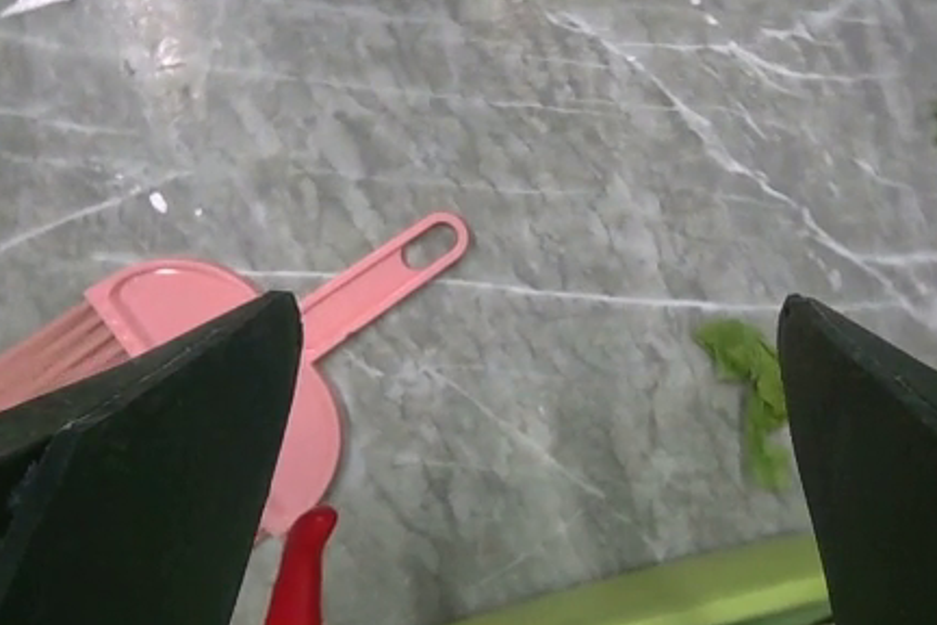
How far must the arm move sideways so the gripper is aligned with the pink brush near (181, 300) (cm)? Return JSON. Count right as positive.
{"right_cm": -14.4}
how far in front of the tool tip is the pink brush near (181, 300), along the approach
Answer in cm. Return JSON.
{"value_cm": 10.3}
